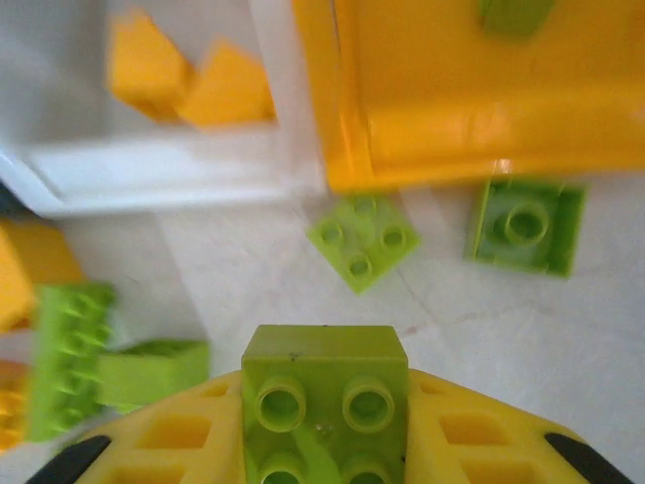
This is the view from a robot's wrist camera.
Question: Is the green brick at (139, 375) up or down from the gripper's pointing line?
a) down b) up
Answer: a)

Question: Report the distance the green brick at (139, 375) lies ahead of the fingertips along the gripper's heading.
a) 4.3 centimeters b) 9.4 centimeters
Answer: a)

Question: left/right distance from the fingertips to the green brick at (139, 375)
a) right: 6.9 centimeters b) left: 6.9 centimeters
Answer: b)

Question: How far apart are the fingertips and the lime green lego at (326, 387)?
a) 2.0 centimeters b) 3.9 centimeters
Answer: a)

